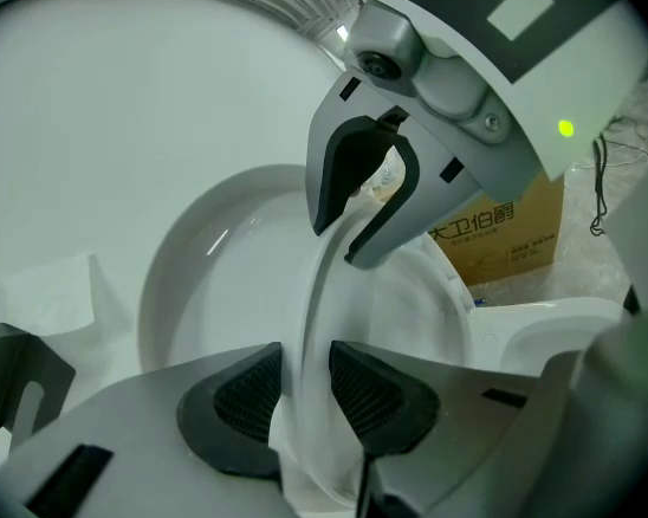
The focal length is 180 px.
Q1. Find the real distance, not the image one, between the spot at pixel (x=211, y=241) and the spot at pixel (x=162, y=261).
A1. 4.5 centimetres.

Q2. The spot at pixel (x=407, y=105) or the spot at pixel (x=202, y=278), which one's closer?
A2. The spot at pixel (x=407, y=105).

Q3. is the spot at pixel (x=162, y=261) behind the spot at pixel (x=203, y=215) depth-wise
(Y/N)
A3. N.

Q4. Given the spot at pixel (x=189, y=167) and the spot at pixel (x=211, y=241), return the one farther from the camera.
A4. The spot at pixel (x=189, y=167).

